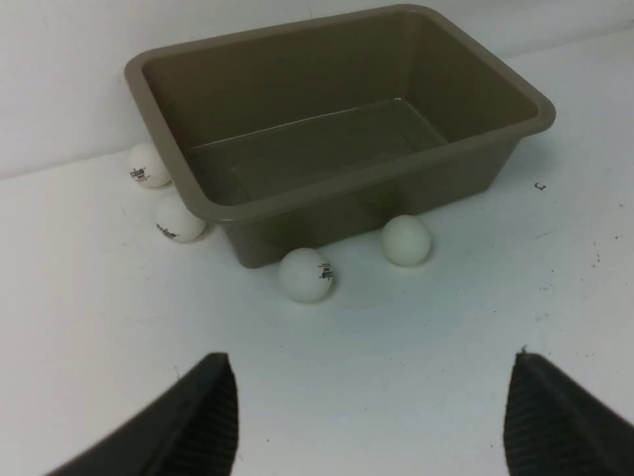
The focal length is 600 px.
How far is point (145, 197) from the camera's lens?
53.9 cm

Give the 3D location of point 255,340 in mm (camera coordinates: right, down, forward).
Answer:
(-44, 74, 434)

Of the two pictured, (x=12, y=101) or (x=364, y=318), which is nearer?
(x=364, y=318)

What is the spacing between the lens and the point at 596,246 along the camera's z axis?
506 millimetres

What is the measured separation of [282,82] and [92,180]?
0.196m

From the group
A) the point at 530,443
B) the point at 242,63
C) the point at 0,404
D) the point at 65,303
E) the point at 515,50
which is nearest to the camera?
the point at 530,443

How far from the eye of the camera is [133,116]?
567 millimetres

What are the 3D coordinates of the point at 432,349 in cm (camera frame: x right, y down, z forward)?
(8.4, 8.1, 42.9)

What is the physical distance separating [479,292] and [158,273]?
253 millimetres

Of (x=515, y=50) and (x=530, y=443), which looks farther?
(x=515, y=50)

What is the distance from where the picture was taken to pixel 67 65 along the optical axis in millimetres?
511

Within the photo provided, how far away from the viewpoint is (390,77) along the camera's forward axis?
628 millimetres

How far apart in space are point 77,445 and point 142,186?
233mm

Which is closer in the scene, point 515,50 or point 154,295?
point 154,295

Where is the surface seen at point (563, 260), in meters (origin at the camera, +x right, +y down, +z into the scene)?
(0.209, 0.019, 0.494)

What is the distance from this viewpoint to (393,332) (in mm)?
439

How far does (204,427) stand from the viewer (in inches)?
3.82

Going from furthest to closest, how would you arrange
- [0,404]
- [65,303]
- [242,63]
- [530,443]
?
[242,63]
[65,303]
[0,404]
[530,443]

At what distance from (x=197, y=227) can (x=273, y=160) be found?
12.3cm

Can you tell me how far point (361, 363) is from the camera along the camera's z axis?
42.0 cm

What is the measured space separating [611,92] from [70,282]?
0.609 metres

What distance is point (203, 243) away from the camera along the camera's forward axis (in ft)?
1.643
